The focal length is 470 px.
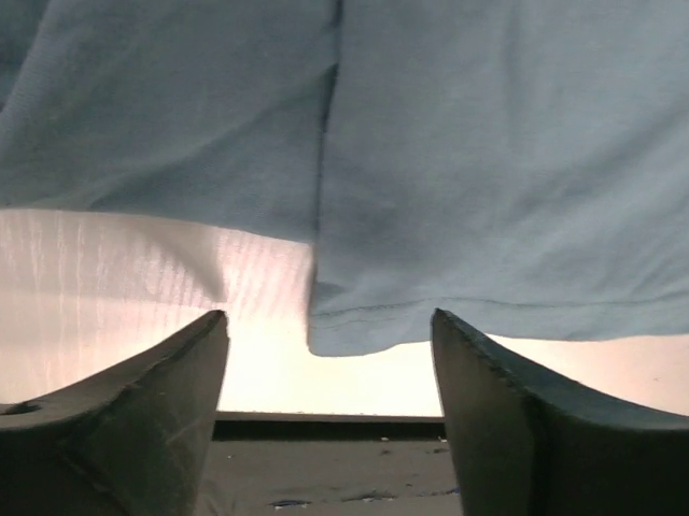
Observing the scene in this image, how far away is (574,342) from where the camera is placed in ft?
0.731

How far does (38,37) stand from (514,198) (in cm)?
13.7

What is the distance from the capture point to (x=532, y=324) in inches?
8.06

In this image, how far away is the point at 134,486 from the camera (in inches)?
3.06

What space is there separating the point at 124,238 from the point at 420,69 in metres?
0.094

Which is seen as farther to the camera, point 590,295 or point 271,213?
point 590,295

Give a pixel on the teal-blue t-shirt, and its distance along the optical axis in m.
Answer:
(542, 161), 0.150 m

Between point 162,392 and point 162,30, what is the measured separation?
0.249 ft

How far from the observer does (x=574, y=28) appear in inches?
4.90

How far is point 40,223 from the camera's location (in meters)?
0.125

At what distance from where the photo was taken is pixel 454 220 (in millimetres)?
157

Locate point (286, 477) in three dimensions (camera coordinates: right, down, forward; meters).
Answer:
(-0.032, 0.120, 0.252)

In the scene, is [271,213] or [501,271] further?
[501,271]

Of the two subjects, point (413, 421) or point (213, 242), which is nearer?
point (213, 242)

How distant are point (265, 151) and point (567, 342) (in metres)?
0.172

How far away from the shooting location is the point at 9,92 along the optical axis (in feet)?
0.331

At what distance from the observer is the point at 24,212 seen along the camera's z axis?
12.2cm

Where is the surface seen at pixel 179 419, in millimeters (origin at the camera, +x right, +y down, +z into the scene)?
(-36, 35, 100)
